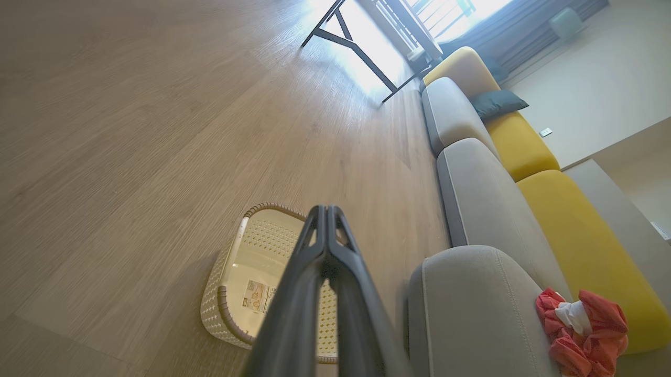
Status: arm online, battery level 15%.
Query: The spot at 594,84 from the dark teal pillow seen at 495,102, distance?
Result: Somewhere around 0.94 meters.
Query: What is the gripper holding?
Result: The gripper does not appear to be holding anything.
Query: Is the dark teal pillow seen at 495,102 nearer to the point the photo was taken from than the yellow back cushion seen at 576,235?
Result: Nope
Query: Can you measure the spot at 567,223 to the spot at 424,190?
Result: Roughly 0.91 meters in a straight line.
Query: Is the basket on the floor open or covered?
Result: The basket is open at the top.
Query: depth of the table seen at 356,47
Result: Its depth is about 1.56 meters.
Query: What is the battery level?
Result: 15%
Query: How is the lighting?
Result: Bright daylight, overexposed near the window.
